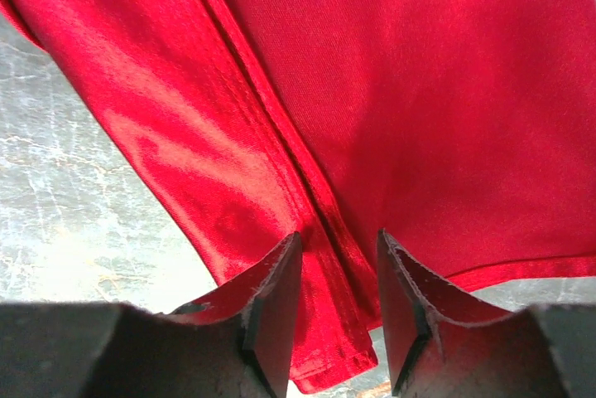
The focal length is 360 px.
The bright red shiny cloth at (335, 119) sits 5cm from the gripper's fingertips.
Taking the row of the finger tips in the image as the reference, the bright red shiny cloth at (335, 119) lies above it.
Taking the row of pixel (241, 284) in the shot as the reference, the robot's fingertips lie above it.
